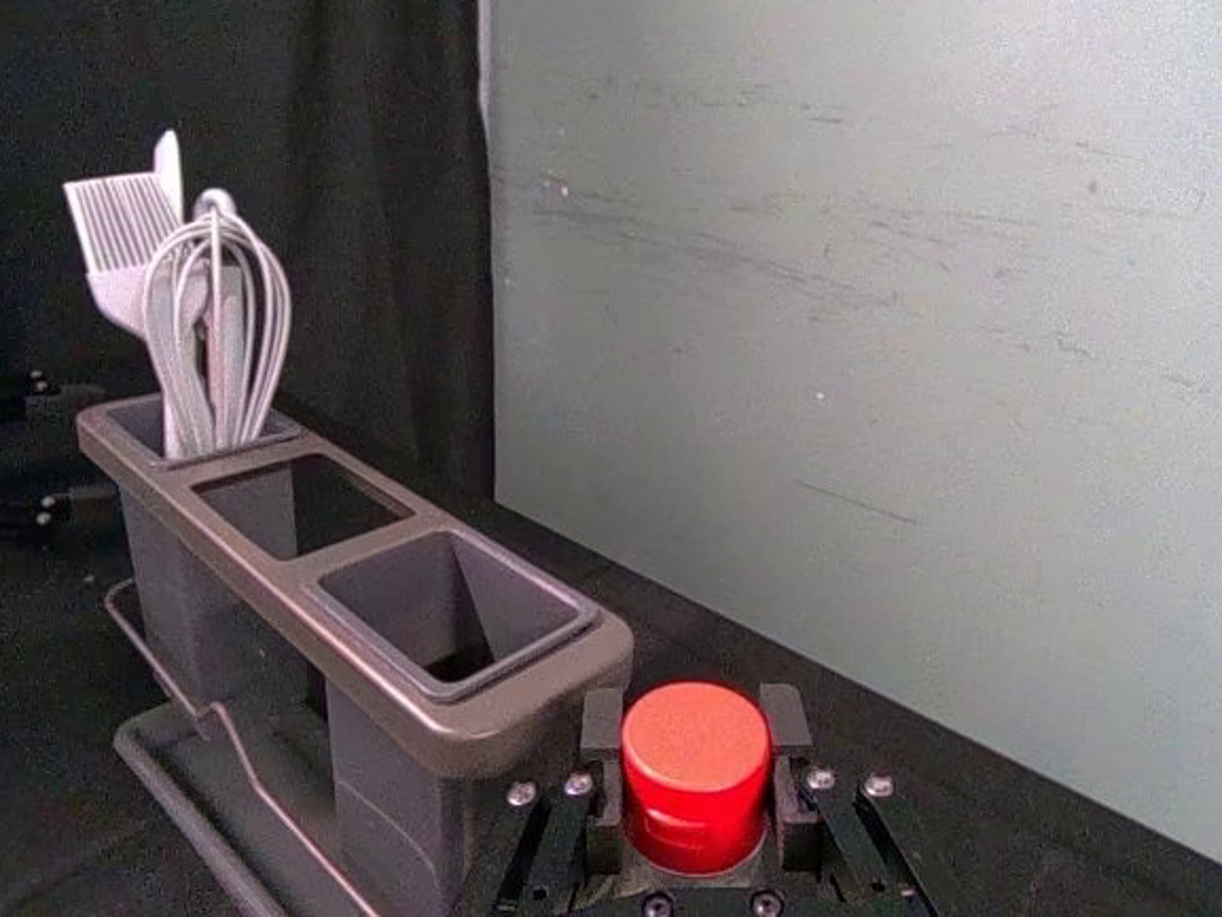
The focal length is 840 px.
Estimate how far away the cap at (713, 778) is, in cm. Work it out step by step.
Actual size ≈ 2.4 cm
Edge pixels: (623, 778), (769, 778)
Size in pixels = 769 - 623 = 146 px
Distance from the camera = focal length × actual size / size in pixels = 840 × 2.4 / 146 = 13.8 cm
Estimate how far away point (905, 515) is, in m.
0.758
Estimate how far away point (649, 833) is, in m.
0.136
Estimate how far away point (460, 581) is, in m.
0.252
